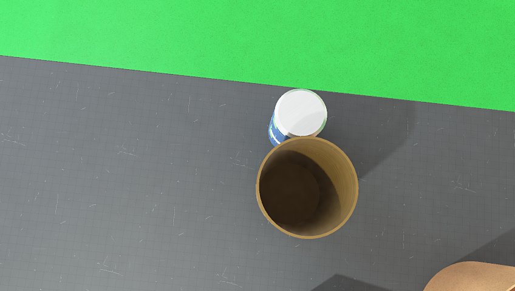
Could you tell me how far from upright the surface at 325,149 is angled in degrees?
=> 2 deg.
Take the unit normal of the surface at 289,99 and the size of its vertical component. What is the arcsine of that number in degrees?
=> 90 deg.
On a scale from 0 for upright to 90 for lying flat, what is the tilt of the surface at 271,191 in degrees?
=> 90 deg.
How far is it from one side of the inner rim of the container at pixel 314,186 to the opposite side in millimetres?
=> 106 millimeters.
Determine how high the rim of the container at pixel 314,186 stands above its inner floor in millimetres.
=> 167 millimeters.
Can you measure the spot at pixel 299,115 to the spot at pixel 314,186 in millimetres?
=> 148 millimeters.
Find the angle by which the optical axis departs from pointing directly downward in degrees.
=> 10 deg.
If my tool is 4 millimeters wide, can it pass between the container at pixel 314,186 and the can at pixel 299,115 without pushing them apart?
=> Yep.
